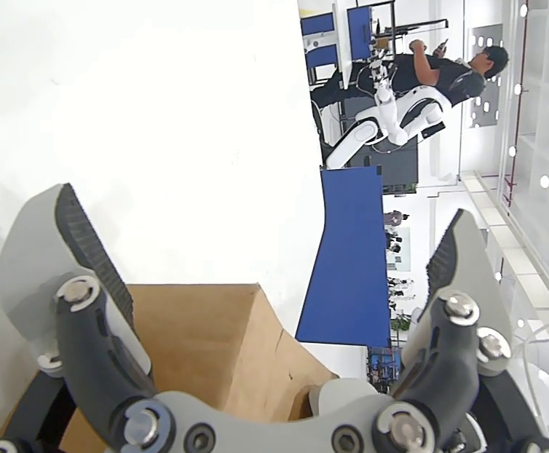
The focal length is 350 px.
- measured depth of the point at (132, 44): 18 cm
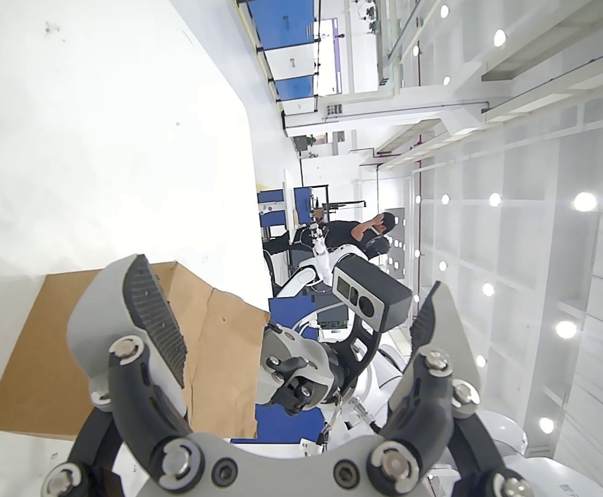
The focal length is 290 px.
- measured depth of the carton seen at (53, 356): 12 cm
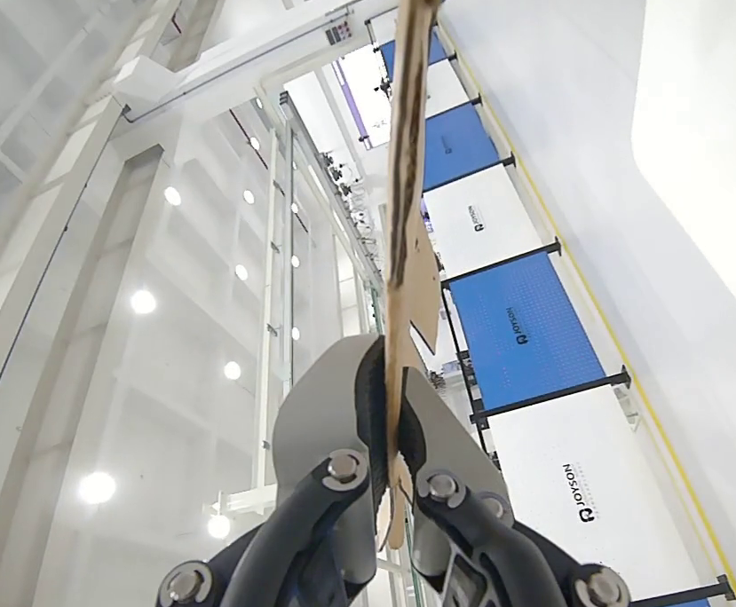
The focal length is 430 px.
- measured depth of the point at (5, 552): 435 cm
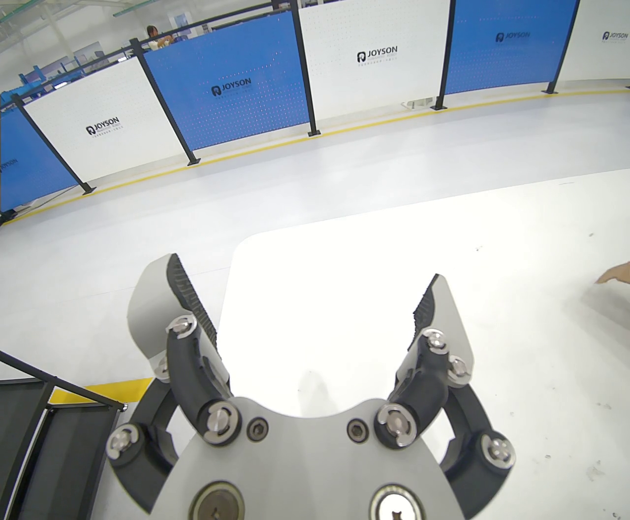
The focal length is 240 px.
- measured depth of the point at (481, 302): 28 cm
